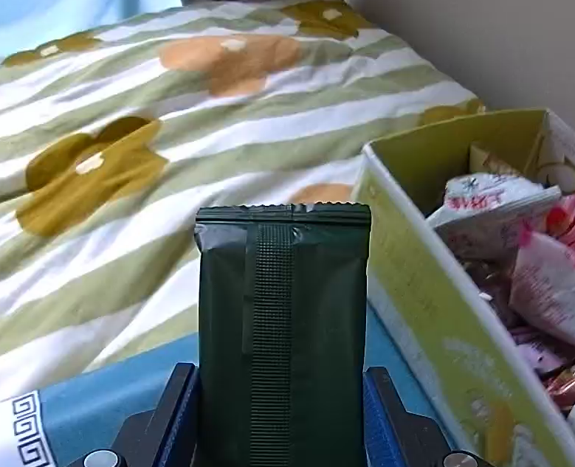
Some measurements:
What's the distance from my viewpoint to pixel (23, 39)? Around 104 cm.
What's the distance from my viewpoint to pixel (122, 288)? Around 58 cm.
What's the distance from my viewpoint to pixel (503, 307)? Around 31 cm.
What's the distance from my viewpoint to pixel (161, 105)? Around 84 cm.
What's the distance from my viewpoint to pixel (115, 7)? Around 117 cm.
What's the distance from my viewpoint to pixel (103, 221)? Around 65 cm.
